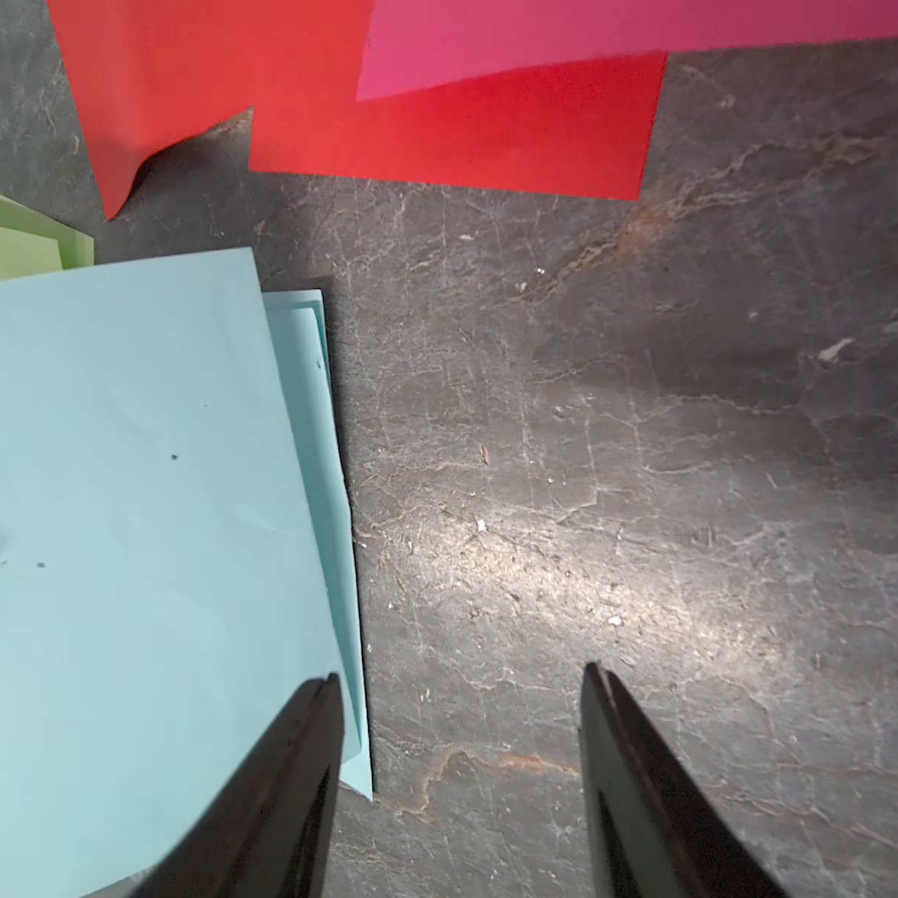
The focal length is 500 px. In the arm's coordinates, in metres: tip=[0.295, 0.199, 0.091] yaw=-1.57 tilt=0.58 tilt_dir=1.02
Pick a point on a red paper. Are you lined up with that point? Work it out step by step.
Red paper: at (171, 66)
Spot straight below the gripper: (577, 559)
Offset right in the image: about -0.181 m
Offset up in the image: about 0.173 m
Image right, in the arm's axes = (cos(yaw), sin(yaw)) = (cos(-1.57), sin(-1.57)) = (0.001, -1.000)
Image up, in the arm's axes = (-sin(yaw), cos(yaw)) = (1.000, 0.001)
Move = offset right * image right + offset up * image up = -0.181 * (0.001, -1.000) + 0.173 * (1.000, 0.001) = (0.173, 0.181) m
New position = tip + move = (0.295, 0.199) + (0.173, 0.181) = (0.468, 0.380) m
Length of the move = sqrt(0.173^2 + 0.181^2) = 0.250 m
Lined up (within 0.02 m)? 0.250 >= 0.02, so no
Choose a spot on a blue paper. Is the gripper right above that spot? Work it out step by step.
Blue paper: at (61, 409)
Spot straight below the gripper: (577, 559)
Offset right in the image: about -0.168 m
Offset up in the image: about 0.043 m
Image right, in the arm's axes = (cos(yaw), sin(yaw)) = (cos(-1.57), sin(-1.57)) = (0.001, -1.000)
Image up, in the arm's axes = (-sin(yaw), cos(yaw)) = (1.000, 0.001)
Move = offset right * image right + offset up * image up = -0.168 * (0.001, -1.000) + 0.043 * (1.000, 0.001) = (0.043, 0.168) m
New position = tip + move = (0.295, 0.199) + (0.043, 0.168) = (0.338, 0.367) m
Length of the move = sqrt(0.043^2 + 0.168^2) = 0.173 m
Lined up (within 0.02 m)? 0.173 >= 0.02, so no
